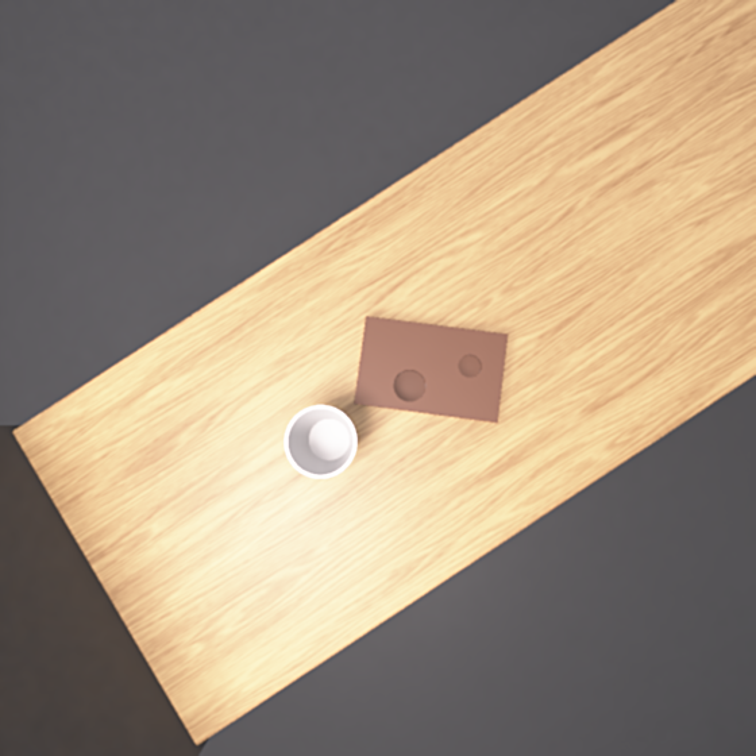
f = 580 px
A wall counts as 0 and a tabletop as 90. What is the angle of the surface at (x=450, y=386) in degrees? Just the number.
90
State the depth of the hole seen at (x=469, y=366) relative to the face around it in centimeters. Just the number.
1
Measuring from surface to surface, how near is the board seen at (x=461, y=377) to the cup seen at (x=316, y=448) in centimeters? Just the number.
3
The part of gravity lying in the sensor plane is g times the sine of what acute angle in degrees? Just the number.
5
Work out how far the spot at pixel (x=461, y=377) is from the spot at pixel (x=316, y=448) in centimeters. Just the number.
22
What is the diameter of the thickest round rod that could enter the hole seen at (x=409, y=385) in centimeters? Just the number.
4
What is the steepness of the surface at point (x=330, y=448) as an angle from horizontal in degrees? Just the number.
0
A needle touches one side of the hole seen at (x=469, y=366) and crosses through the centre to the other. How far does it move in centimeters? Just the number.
3
